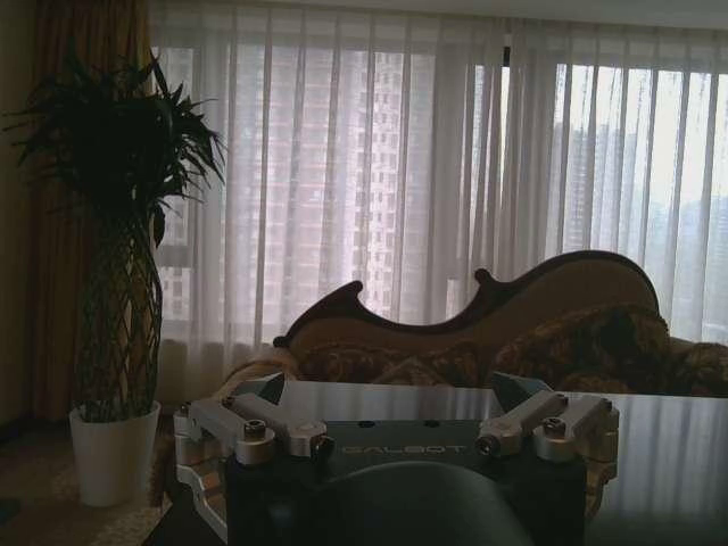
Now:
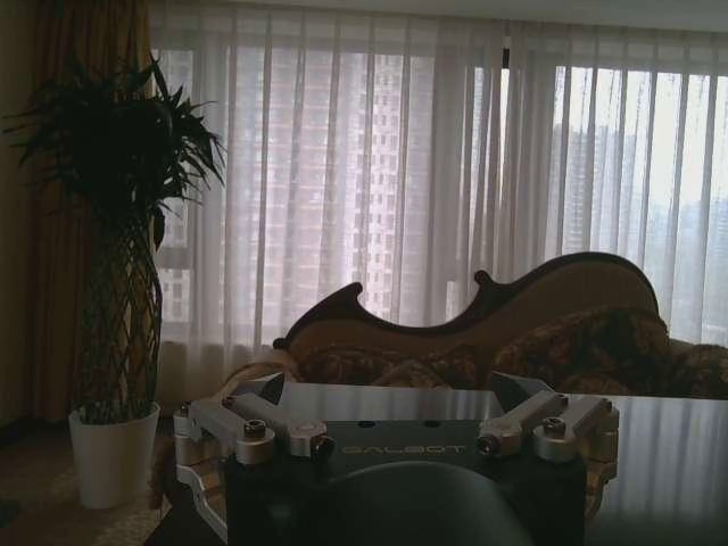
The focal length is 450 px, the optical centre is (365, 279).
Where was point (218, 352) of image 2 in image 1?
[219, 350]
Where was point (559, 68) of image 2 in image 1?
[559, 66]
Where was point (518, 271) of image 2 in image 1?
[518, 269]
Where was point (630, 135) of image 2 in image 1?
[631, 134]
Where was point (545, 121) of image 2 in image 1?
[546, 119]
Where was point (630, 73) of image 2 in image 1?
[631, 71]
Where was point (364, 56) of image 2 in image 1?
[364, 54]
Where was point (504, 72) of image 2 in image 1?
[505, 70]
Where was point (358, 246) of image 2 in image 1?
[359, 244]
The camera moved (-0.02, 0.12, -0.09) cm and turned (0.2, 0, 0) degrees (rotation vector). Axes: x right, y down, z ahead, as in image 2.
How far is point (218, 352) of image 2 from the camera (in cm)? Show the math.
In image 1: (219, 350)
Lens distortion: small
Without the rotation = (219, 350) rotated by (-0.2, 0, 0) degrees = (219, 352)
Disparity in x = 219 - 218 = 1 px, too small to triangulate
Depth by eye ~ 252.3 cm
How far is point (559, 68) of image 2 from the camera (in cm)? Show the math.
In image 1: (559, 66)
Lens distortion: small
Without the rotation = (559, 66) rotated by (-0.2, 0, 0) degrees = (559, 68)
Disparity in x = 559 - 559 = 0 px, too small to triangulate
Depth by eye ~ 252.7 cm
